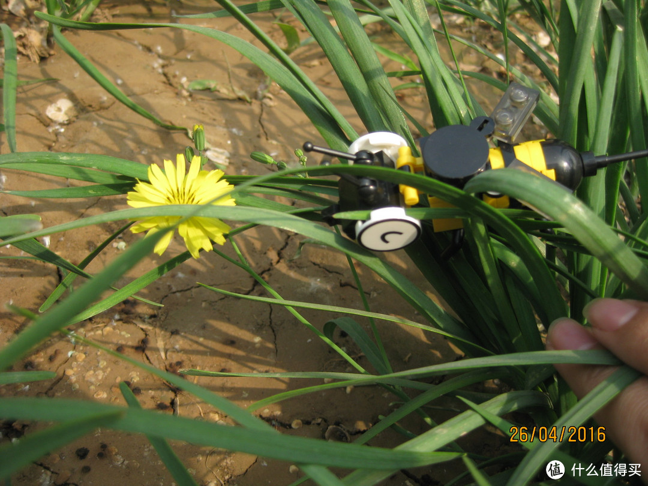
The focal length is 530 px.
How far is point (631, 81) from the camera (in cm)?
15.5
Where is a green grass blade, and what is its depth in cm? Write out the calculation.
Location: (334, 309)
Opposite edges: (198, 284), (486, 350)
Size in pixels = √((486 − 198)² + (350 − 284)²) = 295 px
True size ≈ 8.0 cm
Depth = focal length × true size ÷ size in pixels = 530 × 8.0 ÷ 295 = 14.4 cm
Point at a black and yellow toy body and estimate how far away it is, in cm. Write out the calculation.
Location: (503, 157)
Opposite edges: (399, 188), (592, 155)
Size in pixels = √((592 − 399)² + (188 − 155)²) = 196 px
True size ≈ 4.7 cm
Depth = focal length × true size ÷ size in pixels = 530 × 4.7 ÷ 196 = 12.7 cm
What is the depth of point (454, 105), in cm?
15.7
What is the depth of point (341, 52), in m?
0.16
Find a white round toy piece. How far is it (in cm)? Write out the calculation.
Location: (387, 229)
Opposite edges: (356, 234), (420, 225)
Size in pixels = √((420 − 356)² + (234 − 225)²) = 65 px
True size ≈ 1.5 cm
Depth = focal length × true size ÷ size in pixels = 530 × 1.5 ÷ 65 = 12.2 cm
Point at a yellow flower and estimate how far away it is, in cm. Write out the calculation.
Location: (183, 195)
Opposite edges: (138, 179), (230, 228)
Size in pixels = √((230 − 138)² + (228 − 179)²) = 104 px
True size ≈ 2.8 cm
Depth = focal length × true size ÷ size in pixels = 530 × 2.8 ÷ 104 = 14.3 cm
